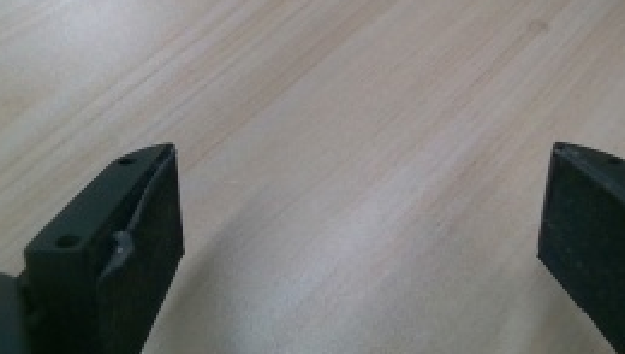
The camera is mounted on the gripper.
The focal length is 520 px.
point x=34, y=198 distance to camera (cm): 13.1
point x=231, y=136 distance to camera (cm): 13.9
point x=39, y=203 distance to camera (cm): 13.0
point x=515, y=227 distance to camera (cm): 12.5
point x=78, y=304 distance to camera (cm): 6.7
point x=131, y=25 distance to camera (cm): 16.0
